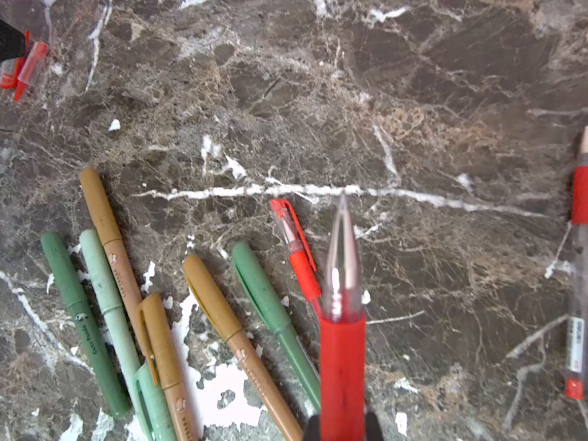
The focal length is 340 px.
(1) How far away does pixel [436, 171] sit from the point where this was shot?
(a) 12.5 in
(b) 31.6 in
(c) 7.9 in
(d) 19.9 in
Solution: (c)
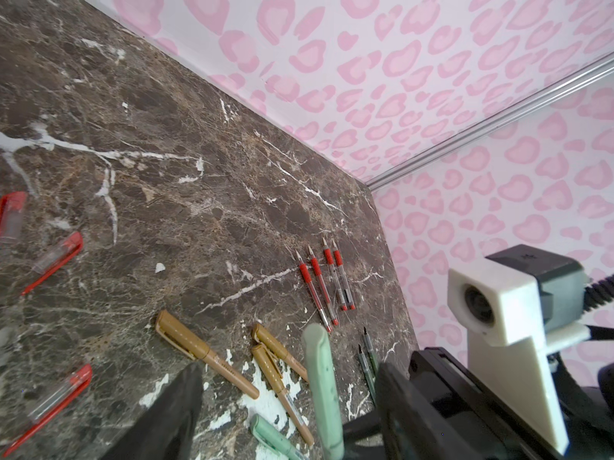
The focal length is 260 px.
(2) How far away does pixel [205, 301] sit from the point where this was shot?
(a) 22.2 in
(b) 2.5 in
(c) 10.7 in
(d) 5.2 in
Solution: (c)
